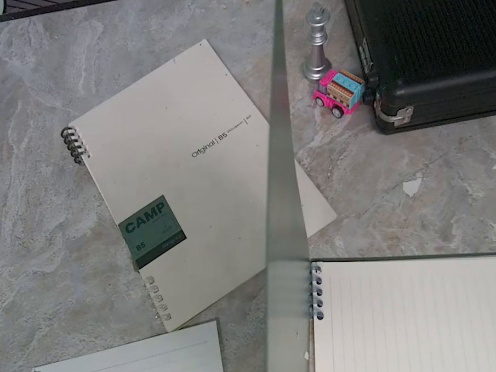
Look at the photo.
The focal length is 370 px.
After turning the image a quarter turn clockwise, would the beige CAMP notebook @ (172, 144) sit below or above the pink toy car?
A: above B: below
Answer:
A
If the pink toy car were pushed directly away from the centre of the photo, which way would it move in the image, left or right?
A: left B: right
Answer:
B
